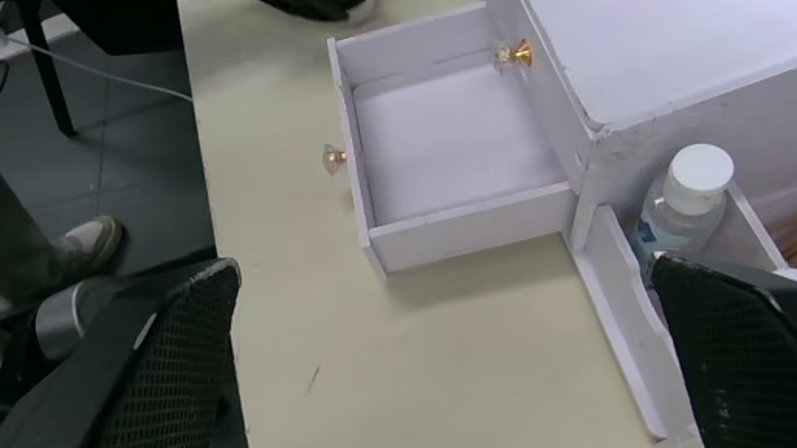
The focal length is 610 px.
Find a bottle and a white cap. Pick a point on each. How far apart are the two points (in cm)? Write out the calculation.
Bottle: pixel (683, 213), depth ≈ 24.9 cm
White cap: pixel (700, 177), depth ≈ 23.6 cm
Gap in the image plane ≈ 1.4 cm
Depth gap = 24.9 − 23.6 = 1.3 cm
Total distance = √(gap in the image plane² + depth gap²) = √(1.4² + 1.3²) = 1.9 cm
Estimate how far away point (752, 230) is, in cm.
27.0
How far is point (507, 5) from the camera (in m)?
0.32
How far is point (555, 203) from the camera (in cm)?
31.6
